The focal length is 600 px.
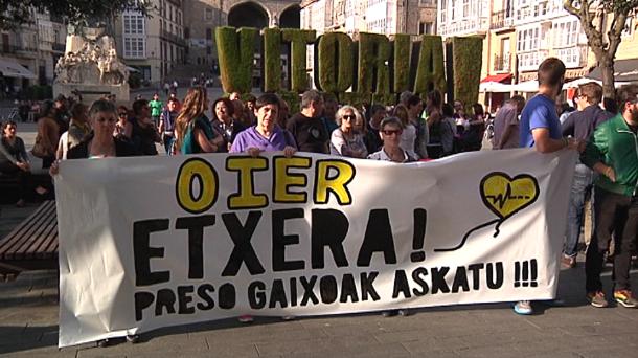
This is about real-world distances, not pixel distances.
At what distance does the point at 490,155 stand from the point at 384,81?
16.0m

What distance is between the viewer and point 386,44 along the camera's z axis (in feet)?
66.3

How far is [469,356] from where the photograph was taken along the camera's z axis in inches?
159

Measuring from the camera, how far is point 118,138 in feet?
16.1

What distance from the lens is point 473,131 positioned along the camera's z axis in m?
10.9

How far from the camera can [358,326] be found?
14.8 ft

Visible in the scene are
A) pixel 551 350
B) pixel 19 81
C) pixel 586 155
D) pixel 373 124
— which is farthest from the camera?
pixel 19 81

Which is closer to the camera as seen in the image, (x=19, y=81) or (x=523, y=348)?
(x=523, y=348)

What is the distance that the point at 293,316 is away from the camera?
14.9 ft

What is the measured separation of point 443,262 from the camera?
15.3 ft

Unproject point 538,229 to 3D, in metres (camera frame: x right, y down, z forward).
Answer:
(1.74, 0.40, 4.79)

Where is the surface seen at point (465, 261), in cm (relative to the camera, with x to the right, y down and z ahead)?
(114, 64, 469)

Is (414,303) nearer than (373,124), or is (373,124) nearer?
(414,303)

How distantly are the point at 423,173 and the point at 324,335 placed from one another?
4.63 feet

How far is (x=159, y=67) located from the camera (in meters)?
78.4

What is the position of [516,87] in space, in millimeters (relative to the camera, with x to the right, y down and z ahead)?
(9978, -4632, 30594)

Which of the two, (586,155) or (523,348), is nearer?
(523,348)

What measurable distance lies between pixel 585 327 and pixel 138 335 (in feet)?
10.8

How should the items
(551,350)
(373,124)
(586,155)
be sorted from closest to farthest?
(551,350)
(586,155)
(373,124)

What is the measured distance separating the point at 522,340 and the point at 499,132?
3.71m

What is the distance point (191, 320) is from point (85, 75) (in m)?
32.5

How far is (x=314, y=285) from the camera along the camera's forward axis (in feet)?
14.7

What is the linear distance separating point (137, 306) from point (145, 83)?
69943 mm
